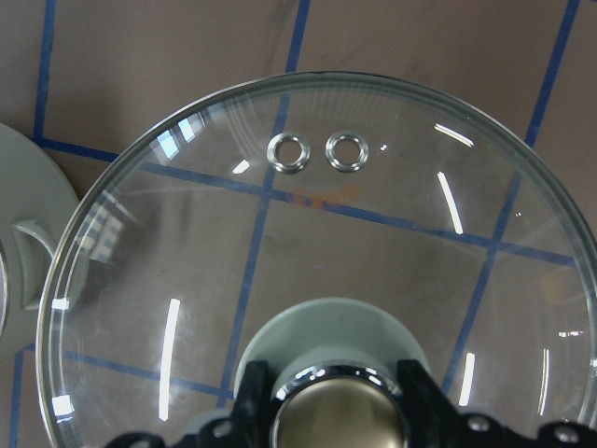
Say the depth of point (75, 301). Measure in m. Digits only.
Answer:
0.188
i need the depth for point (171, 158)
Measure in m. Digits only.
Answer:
0.189
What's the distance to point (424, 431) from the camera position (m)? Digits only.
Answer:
0.126
